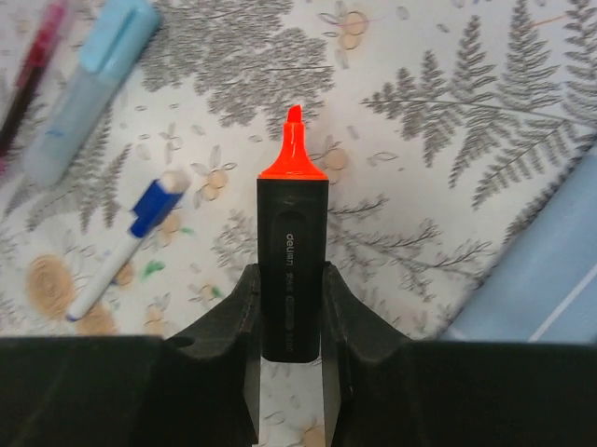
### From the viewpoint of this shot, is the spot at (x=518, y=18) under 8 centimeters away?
No.

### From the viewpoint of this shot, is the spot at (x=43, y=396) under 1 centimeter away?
No.

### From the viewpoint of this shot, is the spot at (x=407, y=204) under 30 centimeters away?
Yes.

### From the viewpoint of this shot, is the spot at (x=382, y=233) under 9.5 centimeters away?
No.

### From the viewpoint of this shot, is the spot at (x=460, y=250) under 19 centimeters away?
Yes.

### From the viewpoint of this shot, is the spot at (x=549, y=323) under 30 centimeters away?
Yes.

